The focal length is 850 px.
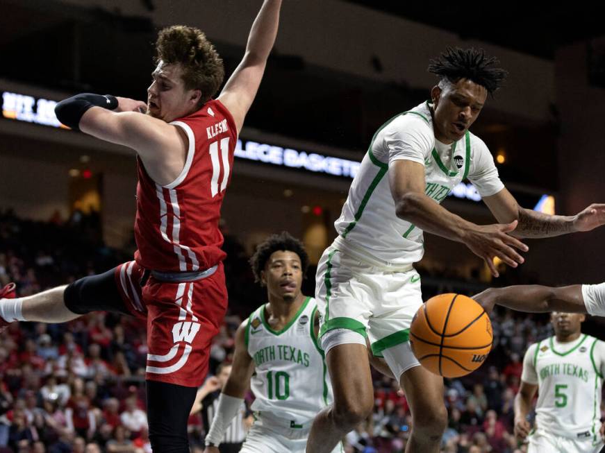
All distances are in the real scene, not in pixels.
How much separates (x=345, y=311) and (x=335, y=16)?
14.9 metres

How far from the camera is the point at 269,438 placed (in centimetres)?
574

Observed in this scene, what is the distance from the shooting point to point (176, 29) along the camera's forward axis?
12.9ft

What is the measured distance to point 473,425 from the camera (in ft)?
43.2

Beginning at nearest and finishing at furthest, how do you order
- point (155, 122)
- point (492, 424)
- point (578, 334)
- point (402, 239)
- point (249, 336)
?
point (155, 122) < point (402, 239) < point (249, 336) < point (578, 334) < point (492, 424)

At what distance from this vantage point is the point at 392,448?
11.9 meters

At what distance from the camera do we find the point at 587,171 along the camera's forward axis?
79.2 ft

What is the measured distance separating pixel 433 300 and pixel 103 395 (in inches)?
301

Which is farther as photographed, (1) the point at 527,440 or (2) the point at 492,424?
(2) the point at 492,424

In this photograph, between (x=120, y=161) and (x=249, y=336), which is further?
(x=120, y=161)

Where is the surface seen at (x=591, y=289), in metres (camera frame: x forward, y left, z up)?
(5.10, -1.72, -0.38)

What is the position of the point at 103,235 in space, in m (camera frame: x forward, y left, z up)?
(20.58, 4.83, -0.22)

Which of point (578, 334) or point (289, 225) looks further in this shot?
point (289, 225)

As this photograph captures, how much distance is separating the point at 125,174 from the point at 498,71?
723 inches

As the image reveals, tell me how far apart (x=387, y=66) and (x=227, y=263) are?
20.8 feet

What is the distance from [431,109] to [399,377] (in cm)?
144

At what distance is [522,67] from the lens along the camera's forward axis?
23662 mm

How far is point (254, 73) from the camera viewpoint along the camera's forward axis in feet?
14.2

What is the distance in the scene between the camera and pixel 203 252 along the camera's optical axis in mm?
3809

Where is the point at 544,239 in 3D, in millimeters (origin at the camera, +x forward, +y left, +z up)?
(21223, -6010, -327)

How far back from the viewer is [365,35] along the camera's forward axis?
20178 millimetres

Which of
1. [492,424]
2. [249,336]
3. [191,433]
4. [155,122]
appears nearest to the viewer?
[155,122]

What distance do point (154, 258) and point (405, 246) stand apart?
147 cm
